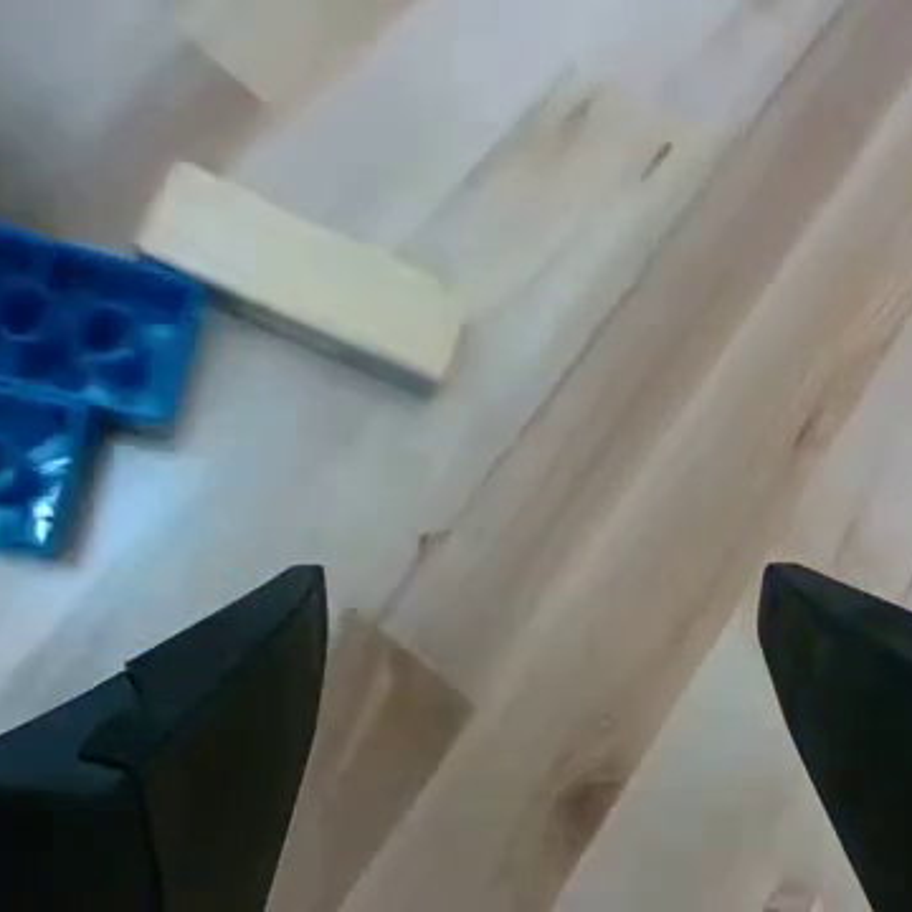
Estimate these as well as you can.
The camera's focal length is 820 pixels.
Determine how far the end effector tips are from the light wood block.
[a] 11.4 cm [b] 18.5 cm
a
